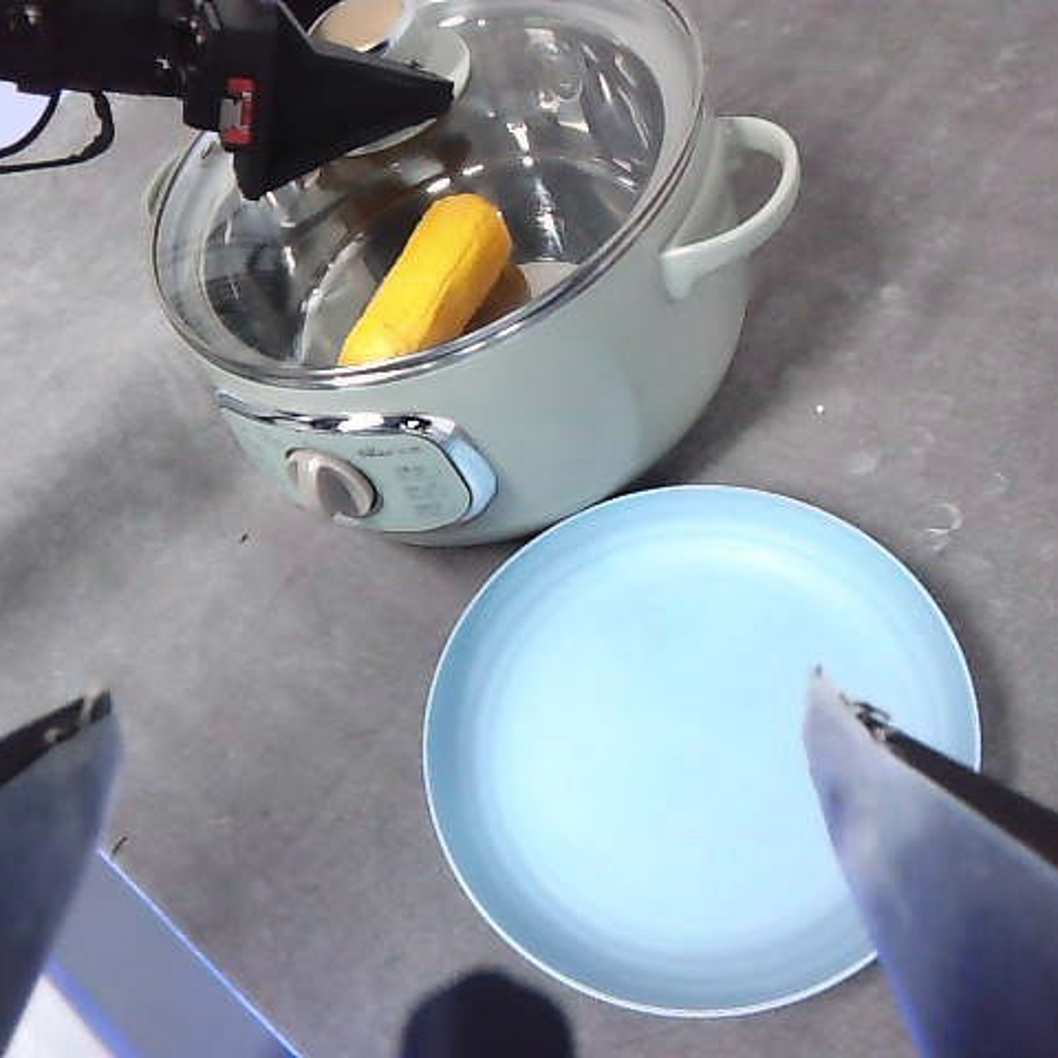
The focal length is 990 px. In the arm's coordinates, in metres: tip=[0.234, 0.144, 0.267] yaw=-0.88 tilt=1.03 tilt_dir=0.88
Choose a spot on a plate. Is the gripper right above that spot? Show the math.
Plate: at (697, 739)
Spot straight below the gripper: (682, 1043)
Gap right in the image ~ 0.018 m
Gap up in the image ~ 0.100 m
Image right, in the arm's axes = (cos(yaw), sin(yaw)) = (cos(-0.88), sin(-0.88)) = (0.637, -0.771)
Image up, in the arm's axes = (-sin(yaw), cos(yaw)) = (0.771, 0.637)
Move = gap right * image right + gap up * image up = 0.018 * (0.637, -0.771) + 0.100 * (0.771, 0.637) = (0.089, 0.050) m
New position = tip + move = (0.234, 0.144) + (0.089, 0.050) = (0.323, 0.194) m
Distance to move = sqrt(0.089**2 + 0.050**2) = 0.102 m
Lined up (within 0.02 m)? 0.102 >= 0.02, so no
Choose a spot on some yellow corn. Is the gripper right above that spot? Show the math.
Yellow corn: at (428, 274)
Spot straight below the gripper: (682, 1043)
Gap right in the image ~ -0.068 m
Gap up in the image ~ 0.295 m
Image right, in the arm's axes = (cos(yaw), sin(yaw)) = (cos(-0.88), sin(-0.88)) = (0.637, -0.771)
Image up, in the arm's axes = (-sin(yaw), cos(yaw)) = (0.771, 0.637)
Move = gap right * image right + gap up * image up = -0.068 * (0.637, -0.771) + 0.295 * (0.771, 0.637) = (0.184, 0.240) m
New position = tip + move = (0.234, 0.144) + (0.184, 0.240) = (0.418, 0.384) m
Distance to move = sqrt(0.184**2 + 0.240**2) = 0.302 m
Lined up (within 0.02 m)? 0.302 >= 0.02, so no
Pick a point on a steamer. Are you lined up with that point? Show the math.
Steamer: at (521, 422)
Spot straight below the gripper: (682, 1043)
Gap right in the image ~ -0.027 m
Gap up in the image ~ 0.195 m
Image right, in the arm's axes = (cos(yaw), sin(yaw)) = (cos(-0.88), sin(-0.88)) = (0.637, -0.771)
Image up, in the arm's axes = (-sin(yaw), cos(yaw)) = (0.771, 0.637)
Move = gap right * image right + gap up * image up = -0.027 * (0.637, -0.771) + 0.195 * (0.771, 0.637) = (0.133, 0.145) m
New position = tip + move = (0.234, 0.144) + (0.133, 0.145) = (0.367, 0.289) m
Distance to move = sqrt(0.133**2 + 0.145**2) = 0.197 m
Lined up (within 0.02 m)? 0.197 >= 0.02, so no
